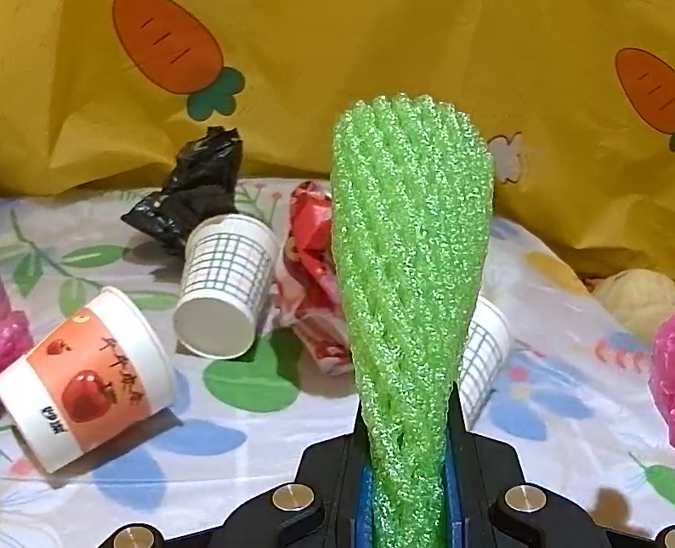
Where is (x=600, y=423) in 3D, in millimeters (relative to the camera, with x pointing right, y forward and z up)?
(170, 299, -100)

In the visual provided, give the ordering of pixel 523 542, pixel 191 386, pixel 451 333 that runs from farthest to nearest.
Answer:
pixel 191 386, pixel 451 333, pixel 523 542

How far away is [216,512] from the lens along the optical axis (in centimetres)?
22.0

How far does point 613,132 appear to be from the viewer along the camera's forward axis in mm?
551

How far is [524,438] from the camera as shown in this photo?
0.285 metres

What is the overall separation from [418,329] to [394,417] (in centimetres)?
1.8

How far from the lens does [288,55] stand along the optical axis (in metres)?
0.463

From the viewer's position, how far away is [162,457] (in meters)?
0.243

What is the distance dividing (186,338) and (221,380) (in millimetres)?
34

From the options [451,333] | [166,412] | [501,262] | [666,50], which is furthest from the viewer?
[666,50]

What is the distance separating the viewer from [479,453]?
0.088 metres

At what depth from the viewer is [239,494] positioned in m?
0.231

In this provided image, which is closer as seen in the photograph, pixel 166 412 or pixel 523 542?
pixel 523 542

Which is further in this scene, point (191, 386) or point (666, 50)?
point (666, 50)

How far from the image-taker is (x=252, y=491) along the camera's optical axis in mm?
233

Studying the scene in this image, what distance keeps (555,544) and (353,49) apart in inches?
17.56

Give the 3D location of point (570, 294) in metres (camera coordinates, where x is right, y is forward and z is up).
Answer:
(0.205, 0.426, -0.018)

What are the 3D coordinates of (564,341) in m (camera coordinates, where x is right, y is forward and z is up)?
(0.176, 0.374, -0.054)

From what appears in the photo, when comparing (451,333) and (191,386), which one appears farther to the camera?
(191,386)

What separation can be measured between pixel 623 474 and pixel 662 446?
0.048m

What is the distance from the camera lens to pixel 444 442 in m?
0.089

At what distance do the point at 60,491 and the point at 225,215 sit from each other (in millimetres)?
204

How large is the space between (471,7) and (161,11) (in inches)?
11.43
